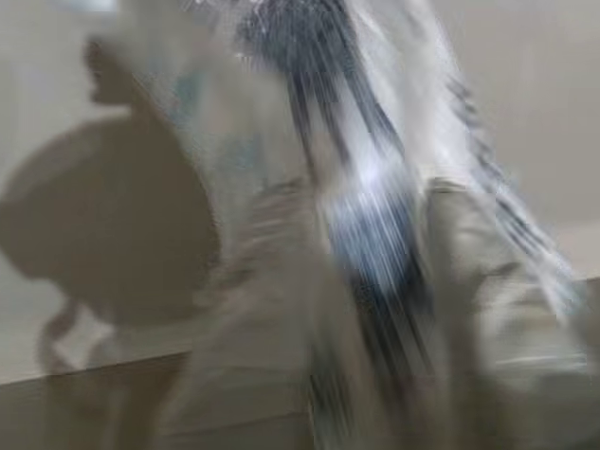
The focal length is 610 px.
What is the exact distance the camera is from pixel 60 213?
0.855ft

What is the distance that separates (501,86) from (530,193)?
52 millimetres

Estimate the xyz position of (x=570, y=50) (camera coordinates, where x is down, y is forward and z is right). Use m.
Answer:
(-0.073, 0.252, 0.113)

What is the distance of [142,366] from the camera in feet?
0.940

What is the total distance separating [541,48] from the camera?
25.1 centimetres

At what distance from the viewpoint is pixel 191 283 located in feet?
0.911

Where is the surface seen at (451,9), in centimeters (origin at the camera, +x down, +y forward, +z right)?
(-8.6, 24.3, 6.1)

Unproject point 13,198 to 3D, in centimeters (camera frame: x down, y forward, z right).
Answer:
(-1.1, 25.6, -11.8)

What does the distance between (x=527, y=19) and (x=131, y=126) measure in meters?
0.167

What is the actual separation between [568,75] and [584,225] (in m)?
0.072

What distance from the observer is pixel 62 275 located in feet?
0.888

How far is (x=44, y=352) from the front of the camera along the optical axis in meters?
0.283

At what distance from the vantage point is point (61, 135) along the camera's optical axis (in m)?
0.249

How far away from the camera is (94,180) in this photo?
0.842 feet

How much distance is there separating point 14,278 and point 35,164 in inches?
2.10

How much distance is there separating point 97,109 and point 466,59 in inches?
5.95

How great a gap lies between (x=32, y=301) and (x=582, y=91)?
0.843ft

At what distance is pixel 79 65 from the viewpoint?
24.0 cm
